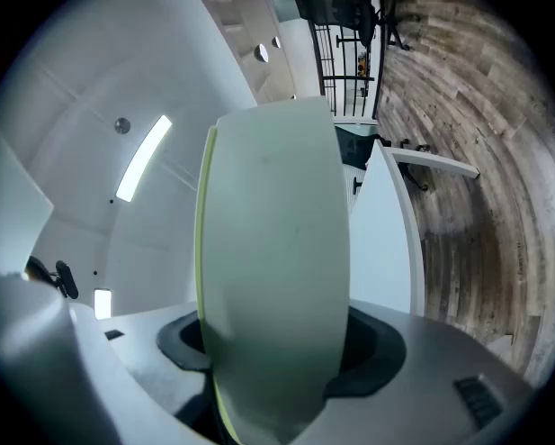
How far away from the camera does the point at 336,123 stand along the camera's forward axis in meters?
1.942

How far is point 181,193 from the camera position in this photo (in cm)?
214.2

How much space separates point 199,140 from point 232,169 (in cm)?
330.3

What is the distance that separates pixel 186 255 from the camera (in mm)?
1862

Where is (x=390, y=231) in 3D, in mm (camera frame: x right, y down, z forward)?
(413, 32, 409)

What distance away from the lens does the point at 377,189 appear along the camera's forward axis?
0.565 meters

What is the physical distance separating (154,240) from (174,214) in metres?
0.550

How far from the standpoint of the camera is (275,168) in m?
0.059

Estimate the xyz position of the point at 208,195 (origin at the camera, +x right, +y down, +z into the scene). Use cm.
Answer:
(-3.4, -1.3, 6.2)

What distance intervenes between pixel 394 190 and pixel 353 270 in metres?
0.628

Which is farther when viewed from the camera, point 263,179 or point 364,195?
point 364,195

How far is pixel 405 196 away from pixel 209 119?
3.286 m

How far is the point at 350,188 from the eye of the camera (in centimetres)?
145.5

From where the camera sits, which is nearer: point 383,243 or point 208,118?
point 383,243

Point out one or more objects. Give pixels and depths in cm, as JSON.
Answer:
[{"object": "board", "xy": [271, 264], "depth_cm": 5.5}]

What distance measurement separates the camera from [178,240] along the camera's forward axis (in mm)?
2022

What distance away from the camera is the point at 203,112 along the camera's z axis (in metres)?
2.057

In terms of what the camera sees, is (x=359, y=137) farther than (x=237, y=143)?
Yes
